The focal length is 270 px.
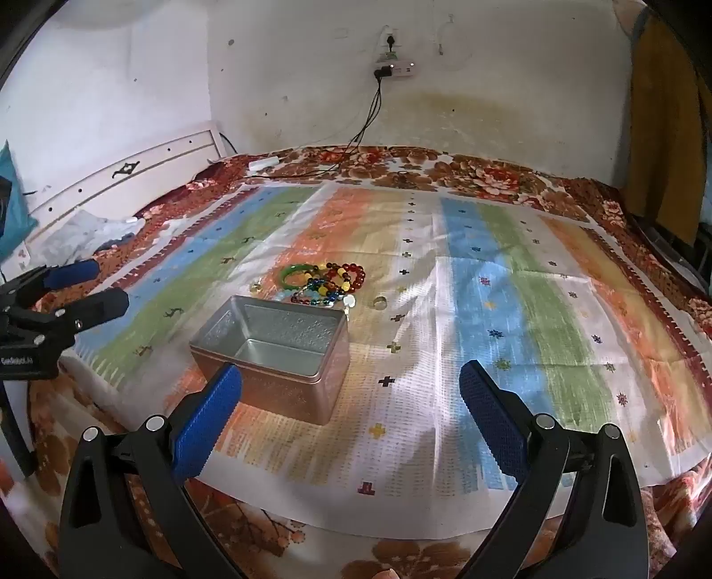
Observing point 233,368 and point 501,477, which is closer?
point 233,368

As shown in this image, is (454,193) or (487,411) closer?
(487,411)

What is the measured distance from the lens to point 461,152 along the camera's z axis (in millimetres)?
995

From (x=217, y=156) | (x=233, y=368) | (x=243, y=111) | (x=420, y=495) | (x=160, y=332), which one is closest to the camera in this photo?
(x=233, y=368)

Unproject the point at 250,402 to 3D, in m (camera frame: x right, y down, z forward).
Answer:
(-0.106, 0.112, 0.247)

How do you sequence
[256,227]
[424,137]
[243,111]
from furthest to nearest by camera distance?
[243,111] > [424,137] > [256,227]

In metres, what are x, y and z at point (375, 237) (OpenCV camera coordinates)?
(0.043, -0.113, 0.559)

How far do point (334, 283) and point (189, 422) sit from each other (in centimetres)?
34.3

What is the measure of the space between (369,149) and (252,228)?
72.6 cm

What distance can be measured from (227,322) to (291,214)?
1.497 feet

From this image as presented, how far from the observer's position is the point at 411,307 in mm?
381

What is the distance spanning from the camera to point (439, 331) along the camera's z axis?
0.34m

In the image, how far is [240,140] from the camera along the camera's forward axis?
3.968ft

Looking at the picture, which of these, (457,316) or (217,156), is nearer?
(457,316)

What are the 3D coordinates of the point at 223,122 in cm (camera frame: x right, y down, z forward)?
(-71.8, -91.9, 115.6)

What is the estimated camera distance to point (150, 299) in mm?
395

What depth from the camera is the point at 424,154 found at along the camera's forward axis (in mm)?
996

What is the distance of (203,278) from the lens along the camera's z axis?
17.47 inches

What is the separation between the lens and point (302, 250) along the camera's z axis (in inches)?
20.74

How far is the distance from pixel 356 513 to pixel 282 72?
4.835 ft

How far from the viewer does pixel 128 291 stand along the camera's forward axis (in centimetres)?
41.0

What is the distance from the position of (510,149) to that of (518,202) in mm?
331

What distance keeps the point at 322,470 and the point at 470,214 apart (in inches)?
27.59
